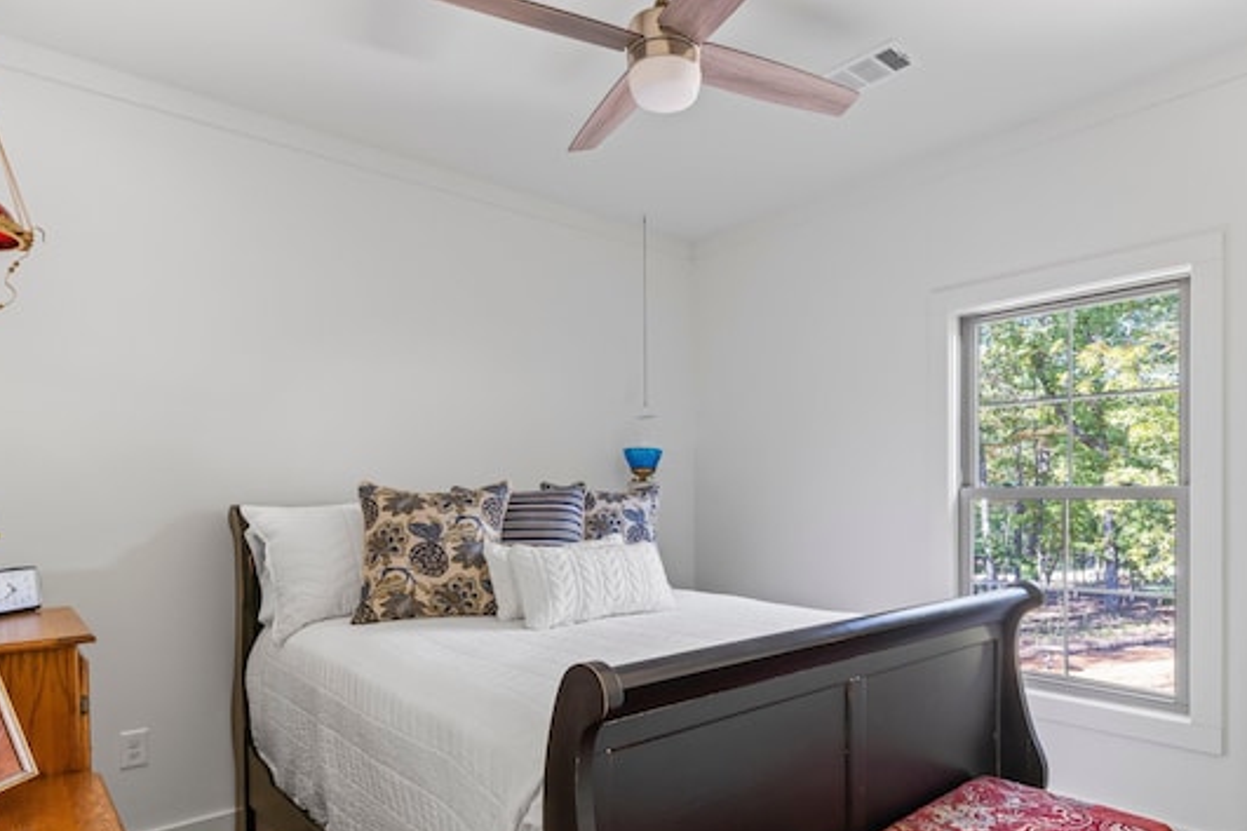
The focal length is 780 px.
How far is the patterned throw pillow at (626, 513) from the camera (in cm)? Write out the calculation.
Edges: (583, 515), (658, 515)
Real size ≈ 29.6 cm
Apparent size = 658 − 583 = 75 px
Distance from the camera = focal length × real size ÷ apparent size = 780 × 29.6 ÷ 75 = 307.8 cm
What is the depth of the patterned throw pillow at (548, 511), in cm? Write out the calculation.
Edges: (503, 515), (584, 515)
Real size ≈ 30.6 cm
Apparent size = 584 − 503 = 81 px
Distance from the camera = focal length × real size ÷ apparent size = 780 × 30.6 ÷ 81 = 294.7 cm
